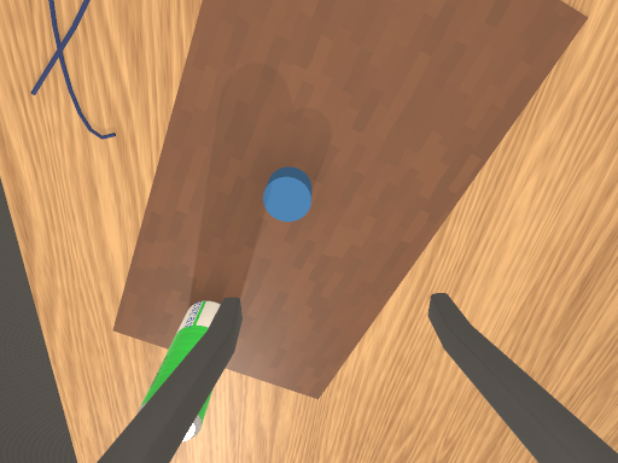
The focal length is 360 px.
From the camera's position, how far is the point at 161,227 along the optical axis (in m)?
0.36

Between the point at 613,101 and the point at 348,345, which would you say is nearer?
the point at 613,101

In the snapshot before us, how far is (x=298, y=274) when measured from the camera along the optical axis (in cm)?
38.5

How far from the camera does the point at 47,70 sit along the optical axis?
0.975 feet

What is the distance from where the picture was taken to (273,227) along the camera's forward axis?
0.36 m

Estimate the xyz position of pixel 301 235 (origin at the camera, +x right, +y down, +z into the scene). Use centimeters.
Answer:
(-0.8, 0.4, 36.4)

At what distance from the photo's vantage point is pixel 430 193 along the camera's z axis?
34.0cm

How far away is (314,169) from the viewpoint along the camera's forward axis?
0.33m

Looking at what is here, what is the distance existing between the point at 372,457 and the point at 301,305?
0.30 m

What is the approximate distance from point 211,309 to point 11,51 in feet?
0.94

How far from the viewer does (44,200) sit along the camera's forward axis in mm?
355

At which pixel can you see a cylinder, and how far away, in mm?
(287, 194), 313 mm

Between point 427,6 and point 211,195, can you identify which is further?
point 211,195

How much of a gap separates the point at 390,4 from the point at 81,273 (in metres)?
0.40

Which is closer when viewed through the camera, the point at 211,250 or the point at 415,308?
the point at 211,250

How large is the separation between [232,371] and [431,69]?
1.317 ft

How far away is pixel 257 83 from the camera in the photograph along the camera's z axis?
11.81 inches

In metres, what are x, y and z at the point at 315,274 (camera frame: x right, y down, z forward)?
(0.007, 0.046, 0.385)
